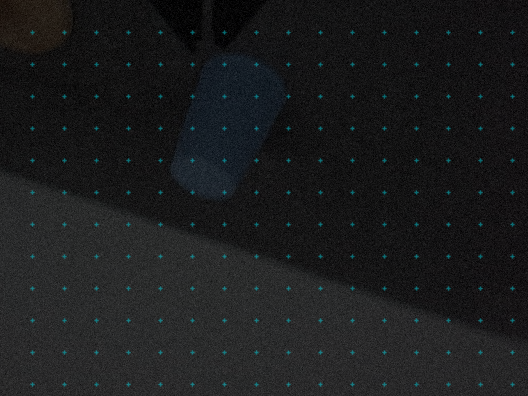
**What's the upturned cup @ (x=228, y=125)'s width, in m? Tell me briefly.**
The upturned cup @ (x=228, y=125): about 0.071 metres.

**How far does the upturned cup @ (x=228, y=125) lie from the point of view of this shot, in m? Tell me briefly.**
0.384 metres.

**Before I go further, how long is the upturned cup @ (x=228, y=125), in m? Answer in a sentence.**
I'd say 0.129 metres.

